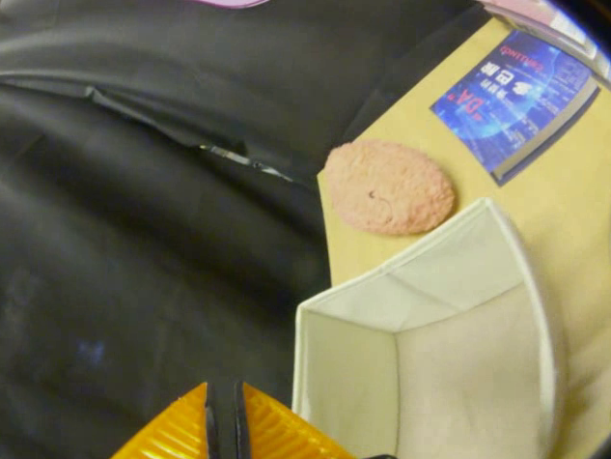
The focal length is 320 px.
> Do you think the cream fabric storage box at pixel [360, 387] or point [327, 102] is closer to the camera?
the cream fabric storage box at pixel [360, 387]
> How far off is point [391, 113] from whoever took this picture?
56.7 centimetres
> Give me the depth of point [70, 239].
40.6 centimetres
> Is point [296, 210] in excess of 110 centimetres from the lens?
no
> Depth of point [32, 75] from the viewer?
43.9 centimetres
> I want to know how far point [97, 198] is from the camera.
46.8 centimetres
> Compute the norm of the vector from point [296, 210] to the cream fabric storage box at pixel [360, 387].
50.1 centimetres
